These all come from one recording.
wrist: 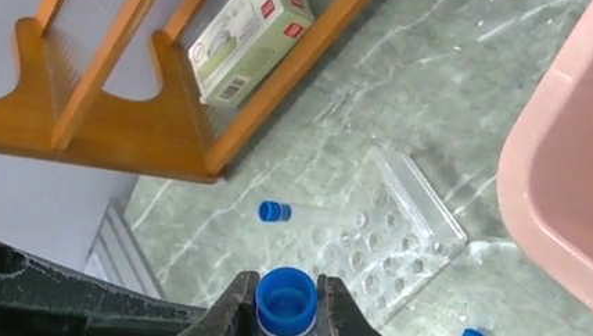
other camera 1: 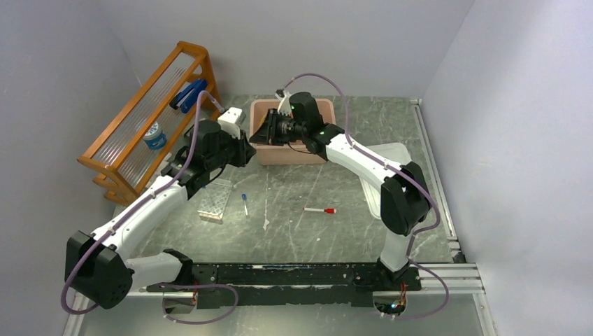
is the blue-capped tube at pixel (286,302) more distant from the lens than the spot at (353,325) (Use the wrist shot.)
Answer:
Yes.
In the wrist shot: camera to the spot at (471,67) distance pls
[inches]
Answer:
14.9 inches.
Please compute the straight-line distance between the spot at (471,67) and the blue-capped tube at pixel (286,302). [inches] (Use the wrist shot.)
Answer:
11.4 inches.
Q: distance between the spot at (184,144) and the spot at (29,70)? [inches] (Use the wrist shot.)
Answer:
5.4 inches.
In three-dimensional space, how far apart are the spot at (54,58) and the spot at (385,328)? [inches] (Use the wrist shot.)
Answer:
13.4 inches.
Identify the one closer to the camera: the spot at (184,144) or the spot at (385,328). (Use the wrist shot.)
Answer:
The spot at (385,328).
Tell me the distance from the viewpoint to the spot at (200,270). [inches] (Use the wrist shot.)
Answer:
22.6 inches.
